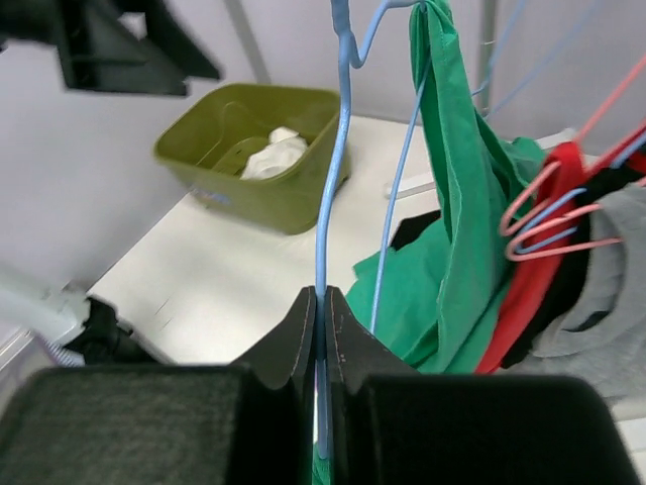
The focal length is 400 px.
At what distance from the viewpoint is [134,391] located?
0.107 ft

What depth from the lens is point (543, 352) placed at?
1.441ft

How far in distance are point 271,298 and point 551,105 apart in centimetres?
63.4

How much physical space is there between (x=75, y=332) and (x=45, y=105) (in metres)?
0.457

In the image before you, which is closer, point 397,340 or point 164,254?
point 397,340

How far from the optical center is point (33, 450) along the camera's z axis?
0.098 ft

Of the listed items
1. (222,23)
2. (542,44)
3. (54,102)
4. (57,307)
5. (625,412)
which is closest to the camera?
(625,412)

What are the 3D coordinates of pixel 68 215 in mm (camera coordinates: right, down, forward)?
(-545, -68, 831)

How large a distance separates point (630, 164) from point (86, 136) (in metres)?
0.907

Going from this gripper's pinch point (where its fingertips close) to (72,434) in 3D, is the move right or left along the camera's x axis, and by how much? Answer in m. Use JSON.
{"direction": "left", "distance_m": 0.018}

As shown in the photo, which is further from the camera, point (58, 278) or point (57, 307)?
point (58, 278)

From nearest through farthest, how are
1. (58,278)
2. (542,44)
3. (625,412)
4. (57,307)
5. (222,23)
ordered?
(625,412) → (57,307) → (542,44) → (58,278) → (222,23)

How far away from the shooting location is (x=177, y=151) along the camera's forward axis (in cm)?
87.8

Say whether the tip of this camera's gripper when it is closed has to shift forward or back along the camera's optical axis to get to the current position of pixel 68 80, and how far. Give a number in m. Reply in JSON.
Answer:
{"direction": "forward", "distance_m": 0.137}

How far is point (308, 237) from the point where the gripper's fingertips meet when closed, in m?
0.630

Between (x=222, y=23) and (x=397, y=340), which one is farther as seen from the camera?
(x=222, y=23)

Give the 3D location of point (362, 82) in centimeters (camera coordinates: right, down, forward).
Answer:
(9.3, -39.7, 94.3)

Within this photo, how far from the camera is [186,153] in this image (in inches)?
35.44

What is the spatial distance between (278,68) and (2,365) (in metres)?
0.935

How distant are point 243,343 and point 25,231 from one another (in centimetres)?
51.0

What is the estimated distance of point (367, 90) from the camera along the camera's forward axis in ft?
3.126

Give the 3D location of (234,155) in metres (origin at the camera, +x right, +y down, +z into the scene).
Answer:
(-0.225, -0.232, 0.987)

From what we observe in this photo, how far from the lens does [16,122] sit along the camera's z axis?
0.710 m

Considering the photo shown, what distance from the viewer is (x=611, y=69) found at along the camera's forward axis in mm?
636

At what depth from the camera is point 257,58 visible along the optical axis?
1.075m

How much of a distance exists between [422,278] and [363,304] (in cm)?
9.7

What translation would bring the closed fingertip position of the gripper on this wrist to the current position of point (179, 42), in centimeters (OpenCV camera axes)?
(-14.0, -21.6, 23.0)
